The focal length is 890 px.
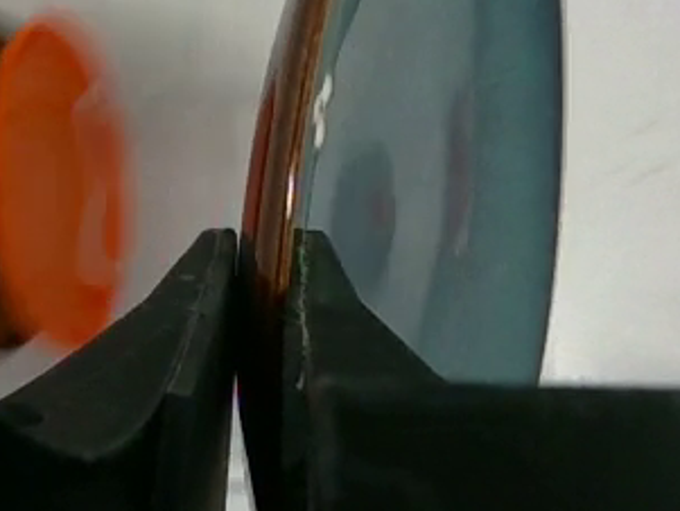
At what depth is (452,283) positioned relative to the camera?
0.775ft

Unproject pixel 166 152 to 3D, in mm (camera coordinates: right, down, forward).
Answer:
(-94, -56, 473)

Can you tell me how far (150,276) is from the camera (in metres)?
0.466

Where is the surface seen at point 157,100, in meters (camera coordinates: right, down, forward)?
(-0.100, -0.085, 0.474)

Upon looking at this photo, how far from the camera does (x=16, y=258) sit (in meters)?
0.334

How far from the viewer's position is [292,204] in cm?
11.6

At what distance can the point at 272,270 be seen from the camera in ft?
0.386

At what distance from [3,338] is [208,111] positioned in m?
0.175

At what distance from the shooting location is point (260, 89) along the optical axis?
1.592 feet

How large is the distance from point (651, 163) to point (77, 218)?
34.0 centimetres

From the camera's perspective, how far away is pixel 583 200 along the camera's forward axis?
20.65 inches

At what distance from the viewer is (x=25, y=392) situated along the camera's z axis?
0.273 feet

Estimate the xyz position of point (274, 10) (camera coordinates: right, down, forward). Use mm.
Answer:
(-37, -140, 491)

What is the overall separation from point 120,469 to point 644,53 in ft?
1.789

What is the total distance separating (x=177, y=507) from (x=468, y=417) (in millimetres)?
51

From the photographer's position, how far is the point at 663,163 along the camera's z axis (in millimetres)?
539
